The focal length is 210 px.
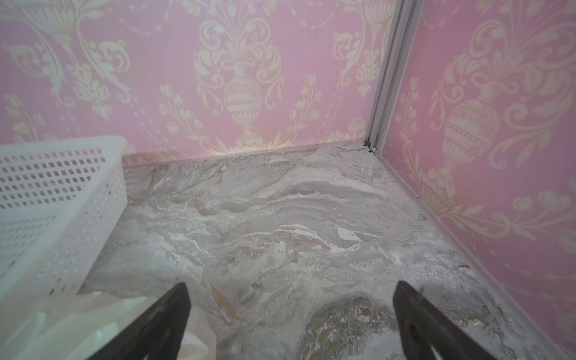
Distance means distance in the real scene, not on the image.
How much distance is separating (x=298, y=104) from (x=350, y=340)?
0.409m

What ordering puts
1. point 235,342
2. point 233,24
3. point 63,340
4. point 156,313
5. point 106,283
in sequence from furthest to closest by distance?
point 233,24
point 106,283
point 235,342
point 63,340
point 156,313

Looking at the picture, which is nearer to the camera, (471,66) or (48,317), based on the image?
(48,317)

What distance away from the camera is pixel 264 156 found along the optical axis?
0.475 m

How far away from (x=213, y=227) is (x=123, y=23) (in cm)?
34.8

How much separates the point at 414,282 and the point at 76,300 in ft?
1.103

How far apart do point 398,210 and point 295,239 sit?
7.13 inches

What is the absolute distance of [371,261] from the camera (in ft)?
0.921

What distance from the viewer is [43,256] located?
0.183 m

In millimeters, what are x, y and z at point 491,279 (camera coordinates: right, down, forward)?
(301, 138, 307)

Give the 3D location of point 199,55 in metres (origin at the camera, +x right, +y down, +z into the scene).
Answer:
(-0.165, -0.218, 0.383)

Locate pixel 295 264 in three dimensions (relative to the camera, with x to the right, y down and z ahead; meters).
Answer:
(0.011, 0.106, 0.280)

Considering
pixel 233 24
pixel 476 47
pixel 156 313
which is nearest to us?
pixel 156 313

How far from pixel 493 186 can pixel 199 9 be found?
528 mm

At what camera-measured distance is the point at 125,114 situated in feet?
1.381

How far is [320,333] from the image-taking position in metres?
0.222

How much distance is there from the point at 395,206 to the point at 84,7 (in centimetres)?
58.3

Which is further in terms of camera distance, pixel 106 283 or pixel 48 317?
pixel 106 283

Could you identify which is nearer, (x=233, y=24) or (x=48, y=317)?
(x=48, y=317)

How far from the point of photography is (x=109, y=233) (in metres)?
0.310

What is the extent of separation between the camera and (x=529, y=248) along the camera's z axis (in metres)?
0.263

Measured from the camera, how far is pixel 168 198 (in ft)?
1.251

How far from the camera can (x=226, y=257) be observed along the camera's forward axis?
0.952 ft
